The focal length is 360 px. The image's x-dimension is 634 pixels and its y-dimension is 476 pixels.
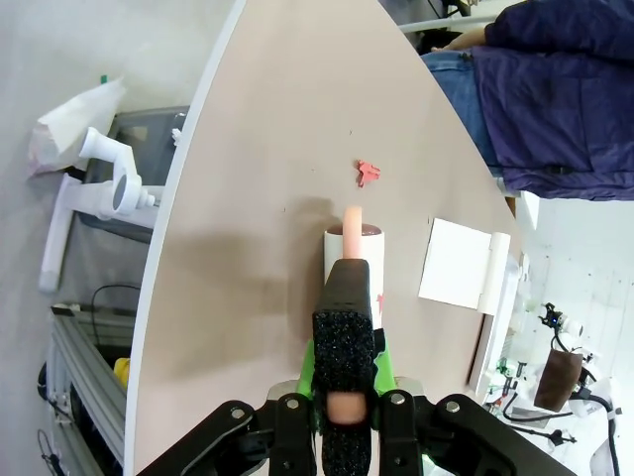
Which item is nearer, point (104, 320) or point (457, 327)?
point (457, 327)

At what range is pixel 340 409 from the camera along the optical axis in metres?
0.11

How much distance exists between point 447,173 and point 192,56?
95.3 cm

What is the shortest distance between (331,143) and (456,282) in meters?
0.27

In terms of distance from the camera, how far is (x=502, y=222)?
0.80 metres

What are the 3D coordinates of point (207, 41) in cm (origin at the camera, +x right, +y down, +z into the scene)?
(-37.0, -67.8, 104.2)

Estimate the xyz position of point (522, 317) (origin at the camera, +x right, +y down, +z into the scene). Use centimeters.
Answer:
(149.5, 54.4, 229.9)

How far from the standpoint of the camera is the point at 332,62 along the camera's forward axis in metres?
0.26

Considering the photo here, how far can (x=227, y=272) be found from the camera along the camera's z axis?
0.21 metres

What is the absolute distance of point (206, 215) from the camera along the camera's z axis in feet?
0.64

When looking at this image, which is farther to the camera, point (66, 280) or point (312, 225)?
point (66, 280)

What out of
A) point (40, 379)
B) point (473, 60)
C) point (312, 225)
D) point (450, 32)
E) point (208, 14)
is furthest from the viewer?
point (450, 32)

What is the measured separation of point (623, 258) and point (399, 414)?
404.0cm

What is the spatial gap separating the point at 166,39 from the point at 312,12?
0.96m

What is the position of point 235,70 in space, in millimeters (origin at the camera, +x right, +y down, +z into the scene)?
(-49, -102, 193)

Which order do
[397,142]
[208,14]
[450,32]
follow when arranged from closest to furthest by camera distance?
[397,142]
[208,14]
[450,32]

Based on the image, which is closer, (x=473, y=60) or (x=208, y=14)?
(x=473, y=60)

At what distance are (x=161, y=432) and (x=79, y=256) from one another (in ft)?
2.84

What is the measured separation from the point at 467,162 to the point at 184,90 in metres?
0.90

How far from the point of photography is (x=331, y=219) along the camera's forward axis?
0.924 ft

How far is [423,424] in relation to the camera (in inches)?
3.72

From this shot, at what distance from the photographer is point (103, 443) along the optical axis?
645 mm

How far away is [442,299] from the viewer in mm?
435
